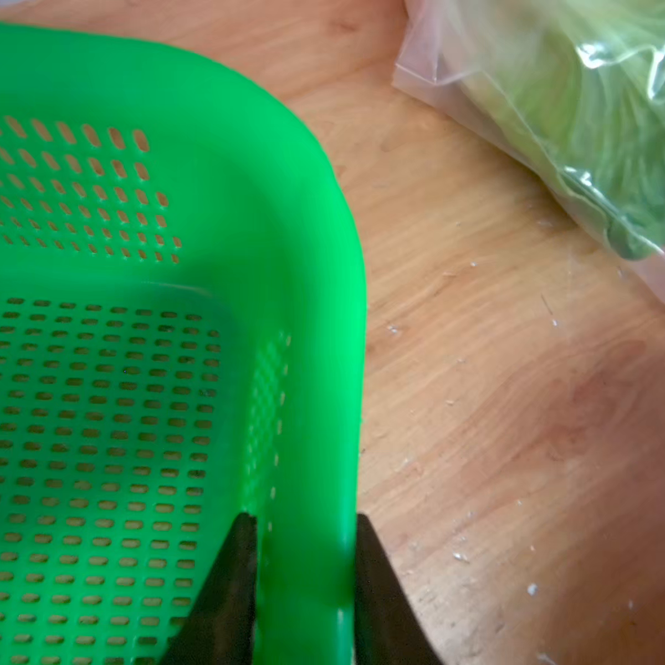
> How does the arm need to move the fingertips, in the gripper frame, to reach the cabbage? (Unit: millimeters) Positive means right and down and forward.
134, -93, 96
